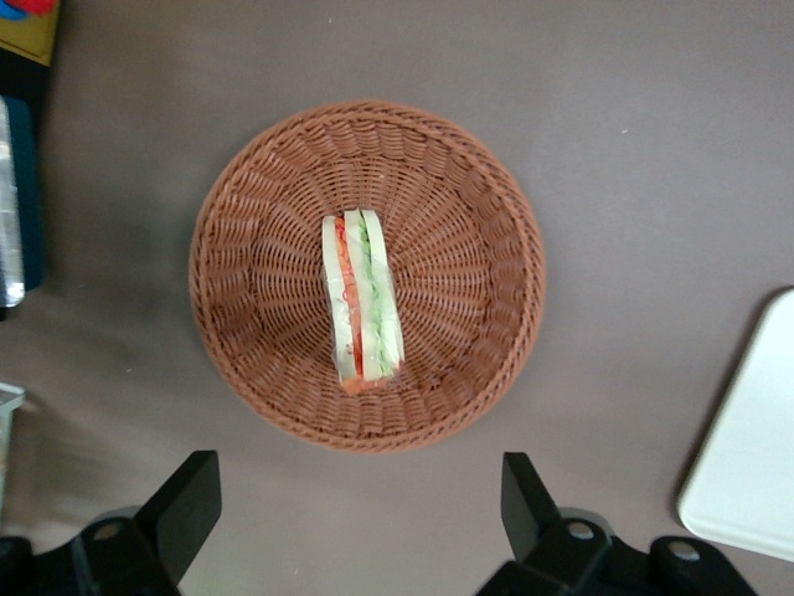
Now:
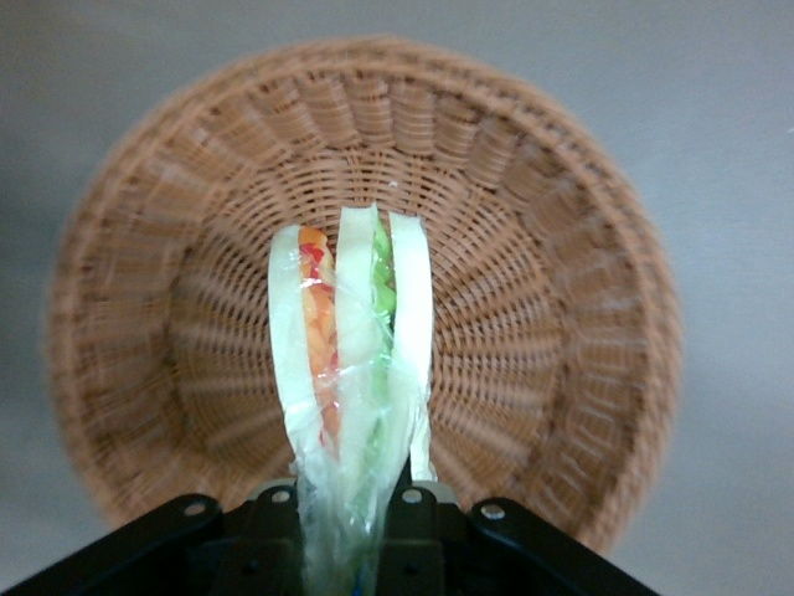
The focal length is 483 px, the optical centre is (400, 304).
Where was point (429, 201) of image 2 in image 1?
[403, 186]
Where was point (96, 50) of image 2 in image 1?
[201, 104]
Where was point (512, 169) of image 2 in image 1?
[448, 166]
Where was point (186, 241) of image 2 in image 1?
[260, 216]
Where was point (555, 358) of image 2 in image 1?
[483, 277]
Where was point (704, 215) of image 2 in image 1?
[571, 186]
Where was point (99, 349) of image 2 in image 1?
[217, 281]
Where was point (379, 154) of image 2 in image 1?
[372, 159]
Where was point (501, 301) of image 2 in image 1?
[449, 243]
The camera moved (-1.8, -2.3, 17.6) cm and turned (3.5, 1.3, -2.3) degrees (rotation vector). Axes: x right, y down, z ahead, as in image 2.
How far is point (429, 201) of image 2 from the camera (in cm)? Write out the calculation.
In image 1: (403, 186)
Lens distortion: small
Without the rotation = (403, 186) rotated by (-3.5, -1.3, 2.3) degrees = (396, 217)
Parallax in x = 396 - 429 = -33 px
Pixels from centre = 396 - 400 = -4 px
Depth = (focal length · move right - pixels from centre · move ahead) / parallax = (483 · (-1.8) - (-4) · 17.6) / (-33) = (-869.4 - (-70.4)) / (-33) = -799 / (-33) = 24.2 cm
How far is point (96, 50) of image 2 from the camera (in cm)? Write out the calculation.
In image 1: (201, 104)
Lens distortion: small
Without the rotation = (201, 104) rotated by (-3.5, -1.3, 2.3) degrees = (200, 128)
Parallax in x = 200 - 96 = 104 px
Pixels from centre = 200 - 400 = -200 px
Depth = (focal length · move right - pixels from centre · move ahead) / parallax = (483 · (-1.8) - (-200) · 17.6) / 104 = (-869.4 - (-3520)) / 104 = 2650.6 / 104 = 25.5 cm
